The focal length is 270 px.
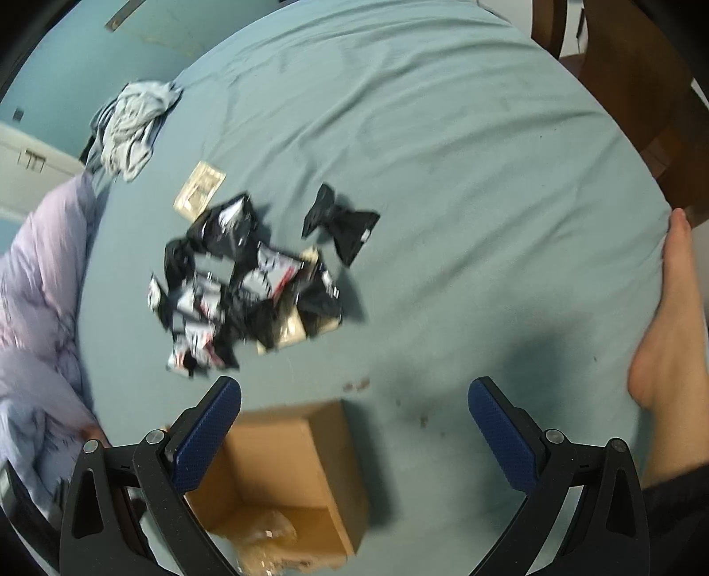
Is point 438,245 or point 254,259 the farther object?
point 254,259

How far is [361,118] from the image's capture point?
254 millimetres

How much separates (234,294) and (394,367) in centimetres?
16.3

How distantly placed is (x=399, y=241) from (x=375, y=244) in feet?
0.069

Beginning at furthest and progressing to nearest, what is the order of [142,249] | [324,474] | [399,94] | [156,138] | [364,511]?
1. [156,138]
2. [142,249]
3. [399,94]
4. [364,511]
5. [324,474]

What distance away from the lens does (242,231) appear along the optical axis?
0.249m

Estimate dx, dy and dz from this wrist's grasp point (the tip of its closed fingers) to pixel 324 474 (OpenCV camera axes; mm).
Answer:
(-22, 87, 35)

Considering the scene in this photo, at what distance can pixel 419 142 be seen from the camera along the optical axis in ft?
0.756

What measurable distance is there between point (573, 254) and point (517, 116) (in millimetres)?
155

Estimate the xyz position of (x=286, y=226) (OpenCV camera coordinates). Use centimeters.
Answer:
(-6.9, -7.5, 26.6)

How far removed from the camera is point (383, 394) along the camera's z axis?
0.718ft

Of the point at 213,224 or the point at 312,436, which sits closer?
the point at 312,436

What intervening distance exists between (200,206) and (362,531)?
42.2 cm

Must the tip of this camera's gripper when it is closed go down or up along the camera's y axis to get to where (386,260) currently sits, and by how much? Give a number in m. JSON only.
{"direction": "up", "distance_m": 0.070}

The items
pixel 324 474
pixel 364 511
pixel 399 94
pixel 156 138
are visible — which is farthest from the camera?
pixel 156 138

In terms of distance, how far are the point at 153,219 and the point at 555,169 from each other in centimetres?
57.0

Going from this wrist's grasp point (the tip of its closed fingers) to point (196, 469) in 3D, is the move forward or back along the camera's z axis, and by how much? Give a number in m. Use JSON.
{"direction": "back", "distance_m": 0.066}

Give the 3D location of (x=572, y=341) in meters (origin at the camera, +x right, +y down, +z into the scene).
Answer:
(0.181, 0.034, 0.172)

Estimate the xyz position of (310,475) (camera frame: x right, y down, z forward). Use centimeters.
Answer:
(-4.4, 17.5, 23.1)

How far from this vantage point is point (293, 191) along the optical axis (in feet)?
0.881

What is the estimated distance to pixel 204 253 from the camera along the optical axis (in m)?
0.297

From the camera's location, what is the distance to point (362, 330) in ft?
0.756

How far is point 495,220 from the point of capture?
7.97 inches

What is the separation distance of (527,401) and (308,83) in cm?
44.9

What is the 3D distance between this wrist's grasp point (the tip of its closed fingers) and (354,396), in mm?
108

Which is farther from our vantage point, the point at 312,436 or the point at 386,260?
the point at 386,260

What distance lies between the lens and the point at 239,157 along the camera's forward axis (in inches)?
12.07
